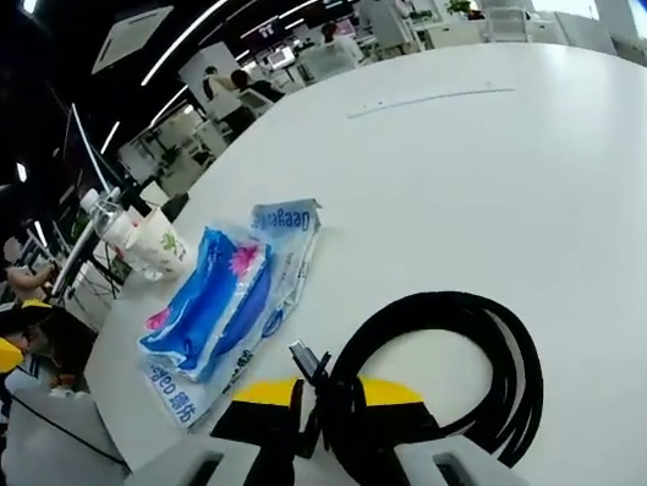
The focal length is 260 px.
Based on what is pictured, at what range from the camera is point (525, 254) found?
124 millimetres

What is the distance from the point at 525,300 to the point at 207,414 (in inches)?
8.54

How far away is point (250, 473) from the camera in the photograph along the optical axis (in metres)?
0.04

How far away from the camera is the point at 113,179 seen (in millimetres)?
469

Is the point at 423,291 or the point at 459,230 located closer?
the point at 423,291

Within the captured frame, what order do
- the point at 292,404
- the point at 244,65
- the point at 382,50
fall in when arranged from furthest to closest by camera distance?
the point at 244,65
the point at 382,50
the point at 292,404

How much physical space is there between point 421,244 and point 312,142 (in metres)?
0.29

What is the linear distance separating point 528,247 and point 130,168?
542.2 centimetres

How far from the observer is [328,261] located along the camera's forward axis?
0.20 meters

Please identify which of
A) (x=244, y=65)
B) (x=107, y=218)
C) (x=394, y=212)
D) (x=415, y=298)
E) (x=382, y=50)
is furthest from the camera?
(x=244, y=65)

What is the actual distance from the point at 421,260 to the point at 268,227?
14.5 cm

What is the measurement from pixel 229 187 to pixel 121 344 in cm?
32.6

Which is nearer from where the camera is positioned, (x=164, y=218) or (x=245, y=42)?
(x=164, y=218)

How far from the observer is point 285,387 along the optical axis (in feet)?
0.28

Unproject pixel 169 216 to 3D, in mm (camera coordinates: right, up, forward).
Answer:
(-340, 63, 498)

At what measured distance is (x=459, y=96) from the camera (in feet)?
1.02

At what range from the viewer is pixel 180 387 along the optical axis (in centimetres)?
15.7

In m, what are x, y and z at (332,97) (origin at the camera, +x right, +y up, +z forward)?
(0.023, 0.380, 0.598)

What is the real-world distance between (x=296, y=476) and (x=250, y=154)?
56.7 centimetres

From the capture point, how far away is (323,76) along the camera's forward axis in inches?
94.51

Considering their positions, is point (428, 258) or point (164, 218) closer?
point (428, 258)

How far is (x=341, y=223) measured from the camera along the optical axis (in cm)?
22.4

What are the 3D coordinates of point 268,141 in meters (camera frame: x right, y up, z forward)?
(-0.122, 0.229, 0.541)
